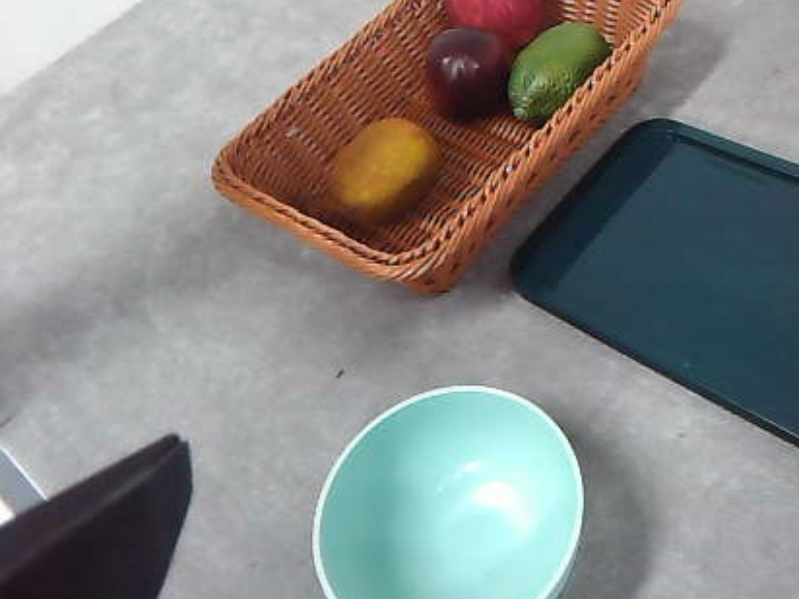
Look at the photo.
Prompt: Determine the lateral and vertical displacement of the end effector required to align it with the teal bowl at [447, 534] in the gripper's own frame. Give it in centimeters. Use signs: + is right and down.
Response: -3.2, 21.0

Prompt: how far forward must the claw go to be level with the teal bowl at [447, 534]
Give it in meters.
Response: 0.242

